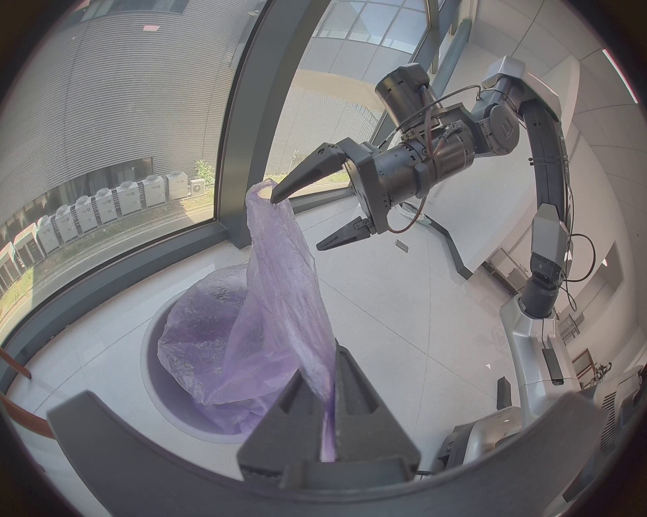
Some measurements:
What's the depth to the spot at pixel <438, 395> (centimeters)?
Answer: 47 centimeters
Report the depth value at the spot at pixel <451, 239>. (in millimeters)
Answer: 2169 millimeters
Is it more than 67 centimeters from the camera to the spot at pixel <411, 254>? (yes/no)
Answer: yes
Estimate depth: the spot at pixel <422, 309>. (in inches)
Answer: 32 inches
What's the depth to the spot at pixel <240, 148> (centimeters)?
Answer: 42 centimeters
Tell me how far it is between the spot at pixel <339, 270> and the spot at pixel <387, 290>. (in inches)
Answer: 10 inches
